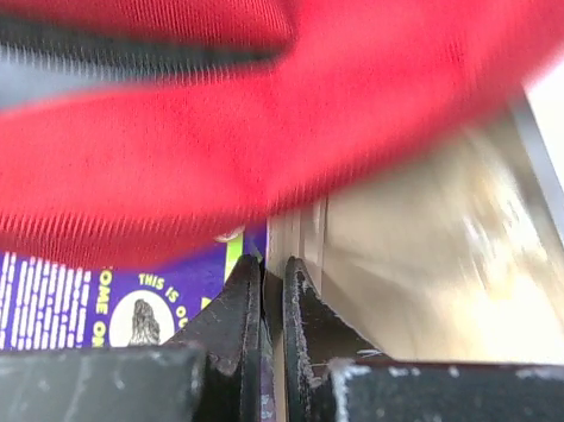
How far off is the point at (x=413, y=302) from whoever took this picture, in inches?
5.9
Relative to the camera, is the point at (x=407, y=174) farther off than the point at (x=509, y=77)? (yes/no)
yes
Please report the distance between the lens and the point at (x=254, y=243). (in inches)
6.1
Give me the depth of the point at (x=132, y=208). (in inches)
3.9
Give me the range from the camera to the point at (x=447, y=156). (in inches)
6.0
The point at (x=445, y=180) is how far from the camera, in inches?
6.0
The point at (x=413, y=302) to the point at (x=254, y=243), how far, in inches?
2.2
